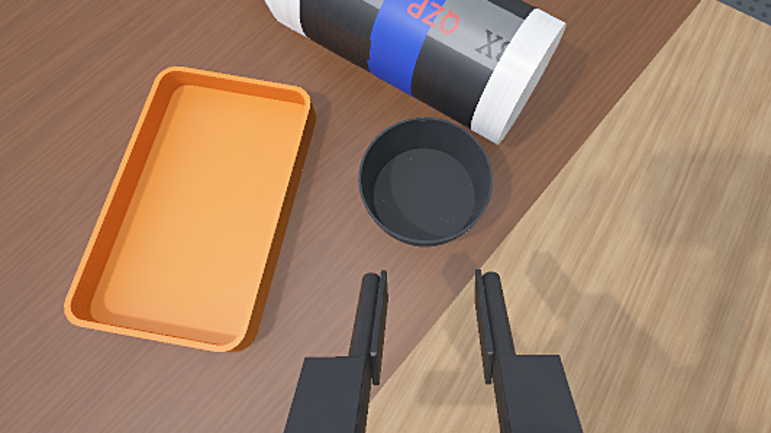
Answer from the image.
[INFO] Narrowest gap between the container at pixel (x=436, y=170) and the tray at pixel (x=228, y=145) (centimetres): 3.4 cm
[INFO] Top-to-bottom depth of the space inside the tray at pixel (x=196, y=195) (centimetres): 1.4 cm
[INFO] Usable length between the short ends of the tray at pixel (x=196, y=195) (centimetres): 12.7 cm
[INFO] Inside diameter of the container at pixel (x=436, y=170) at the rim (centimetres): 6.0 cm
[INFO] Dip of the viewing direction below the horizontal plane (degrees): 74°
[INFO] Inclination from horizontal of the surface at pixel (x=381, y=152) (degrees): 80°
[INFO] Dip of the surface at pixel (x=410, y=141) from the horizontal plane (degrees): 78°
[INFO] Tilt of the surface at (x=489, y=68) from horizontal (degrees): 37°
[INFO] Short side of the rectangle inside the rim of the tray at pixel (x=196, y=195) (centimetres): 7.6 cm
